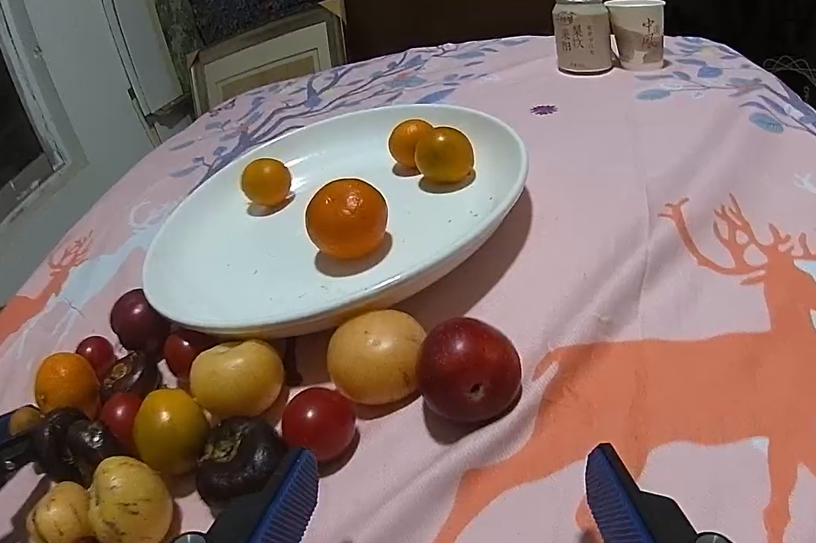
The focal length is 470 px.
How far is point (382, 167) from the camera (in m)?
0.338
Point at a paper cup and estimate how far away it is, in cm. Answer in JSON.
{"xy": [637, 32], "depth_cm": 41.9}
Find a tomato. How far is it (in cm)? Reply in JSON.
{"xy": [319, 422], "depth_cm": 16.5}
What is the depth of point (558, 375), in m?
0.184
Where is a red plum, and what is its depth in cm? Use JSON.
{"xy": [468, 369], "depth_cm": 16.2}
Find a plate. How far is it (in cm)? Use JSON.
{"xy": [222, 284], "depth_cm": 26.7}
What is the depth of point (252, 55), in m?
1.279
